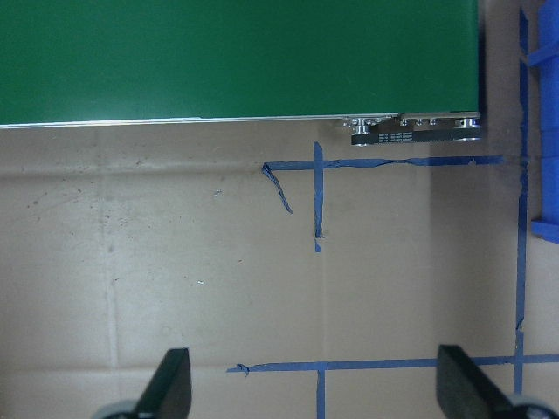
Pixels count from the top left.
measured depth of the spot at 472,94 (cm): 39.4
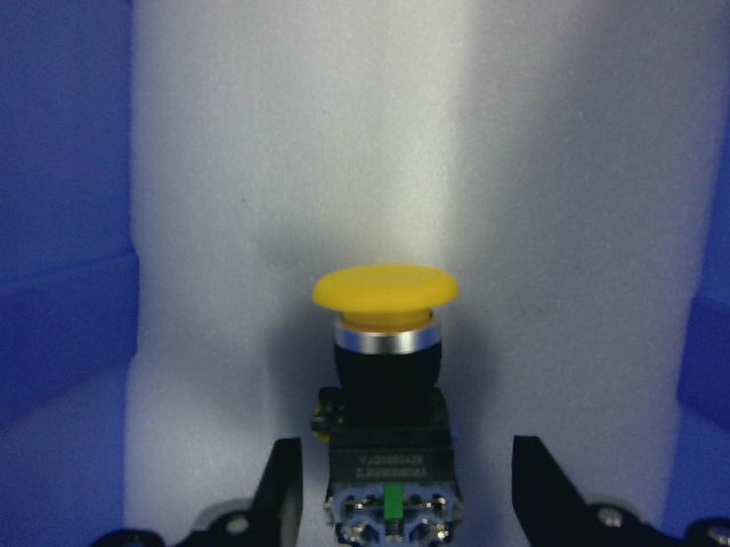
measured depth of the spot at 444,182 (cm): 16.1
